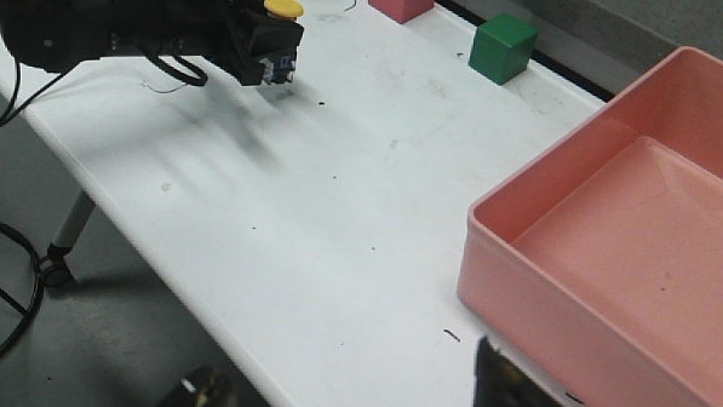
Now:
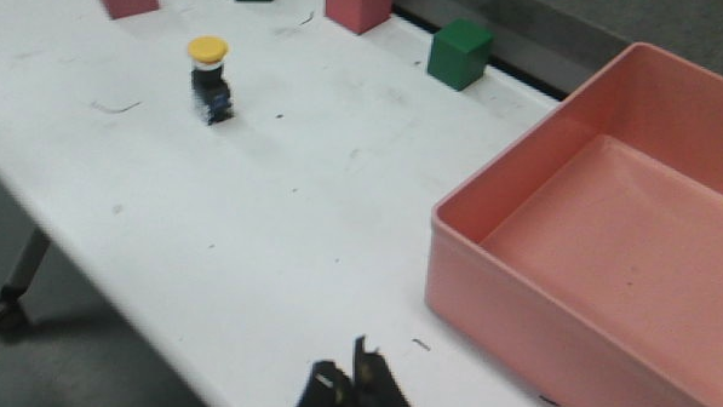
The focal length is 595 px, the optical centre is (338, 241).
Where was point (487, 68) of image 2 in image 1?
[530, 62]
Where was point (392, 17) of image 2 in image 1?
[436, 7]
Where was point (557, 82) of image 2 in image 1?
[600, 80]
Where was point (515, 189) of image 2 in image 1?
[551, 189]
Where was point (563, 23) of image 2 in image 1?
[612, 22]
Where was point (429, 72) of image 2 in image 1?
[471, 64]
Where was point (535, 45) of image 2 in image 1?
[582, 41]
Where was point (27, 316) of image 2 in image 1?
[71, 274]
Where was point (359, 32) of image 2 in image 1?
[401, 20]
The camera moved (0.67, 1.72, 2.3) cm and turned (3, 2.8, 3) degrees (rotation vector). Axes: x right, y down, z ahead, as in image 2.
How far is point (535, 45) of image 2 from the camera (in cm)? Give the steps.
In image 1: (582, 41)
Lens distortion: small
Corrected for the turn = (582, 41) rotated by (-3, -2.8, -3) degrees = (535, 67)
Parallax in y = 67 - 45 = 22 px
Pixels from centre = 67 - 241 = -174 px
Depth = (focal length * move down - pixels from centre * move ahead) / parallax = (595 * 1.72 - (-174) * 2.3) / 22 = (1023.4 - (-400.2)) / 22 = 1423.6 / 22 = 64.7 cm
